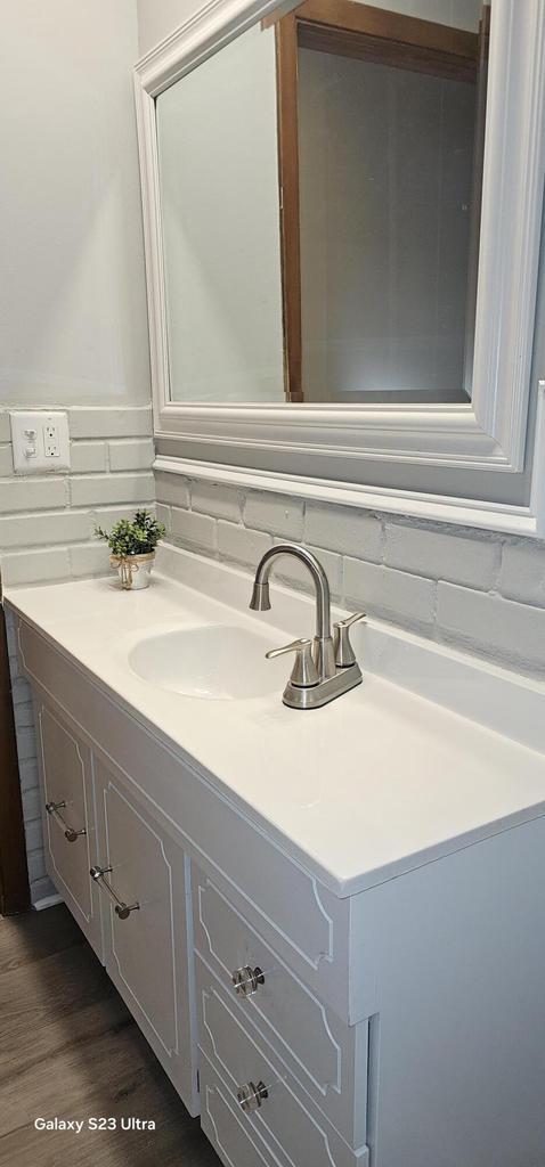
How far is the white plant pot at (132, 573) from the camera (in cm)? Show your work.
Opposite edges: (109, 558), (155, 558)
Actual size ≈ 9.2 cm
Apparent size = 155 - 109 = 46 px
Focal length ≈ 820 px
Depth = focal length * actual size / apparent size = 820 * 9.2 / 46 = 164.0 cm
